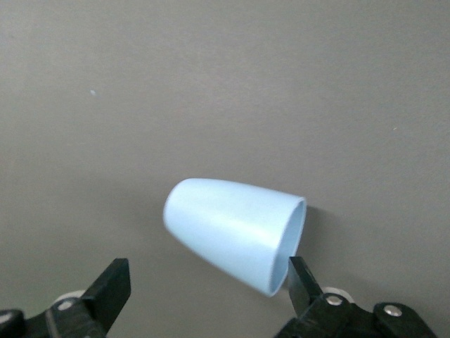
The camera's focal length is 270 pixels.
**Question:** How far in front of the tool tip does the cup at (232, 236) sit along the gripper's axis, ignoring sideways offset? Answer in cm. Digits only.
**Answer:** 2.8

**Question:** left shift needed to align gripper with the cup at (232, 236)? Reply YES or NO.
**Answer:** NO.

